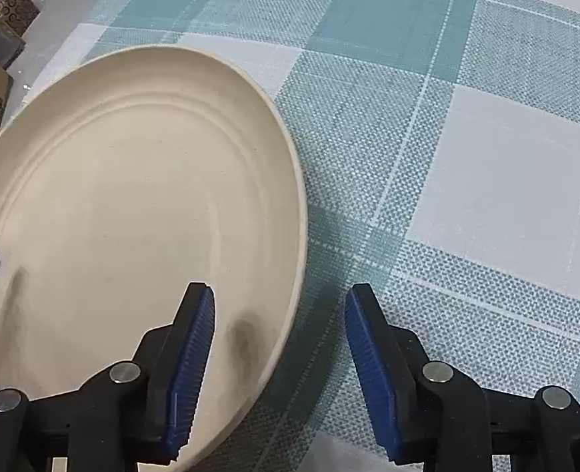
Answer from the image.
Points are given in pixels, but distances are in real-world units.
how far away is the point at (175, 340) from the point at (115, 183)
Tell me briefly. approx 11.4 centimetres
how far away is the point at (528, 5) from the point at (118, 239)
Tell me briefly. approx 23.1 centimetres
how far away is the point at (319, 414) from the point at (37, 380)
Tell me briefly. approx 12.8 centimetres
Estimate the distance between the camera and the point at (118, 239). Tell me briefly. Around 16.8 centimetres.
